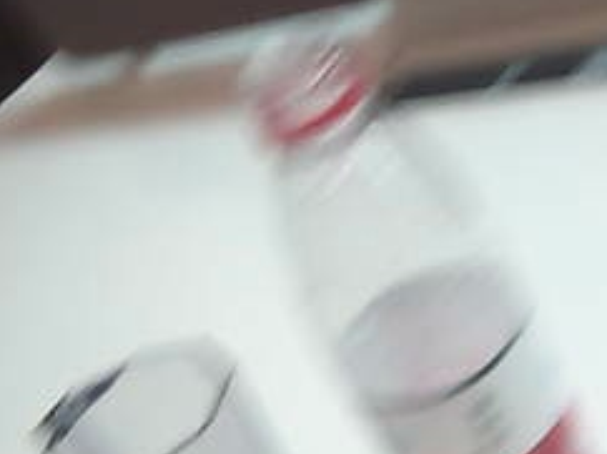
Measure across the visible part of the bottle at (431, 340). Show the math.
True size ≈ 5.7 cm
Edges: (351, 386), (521, 289)
Size in the image = sqrt((521 - 351)^2 + (386 - 289)^2) = 196 px
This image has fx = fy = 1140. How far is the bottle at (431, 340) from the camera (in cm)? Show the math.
Distance = focal length * true size / size in the image = 1140 * 5.7 / 196 = 33.2 cm
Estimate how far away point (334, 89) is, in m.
0.293
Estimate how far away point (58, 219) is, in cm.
89.2
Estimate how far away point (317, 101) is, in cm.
29.2
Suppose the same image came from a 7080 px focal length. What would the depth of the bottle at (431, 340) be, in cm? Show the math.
Distance = focal length * true size / size in the image = 7080 * 5.7 / 196 = 205.9 cm
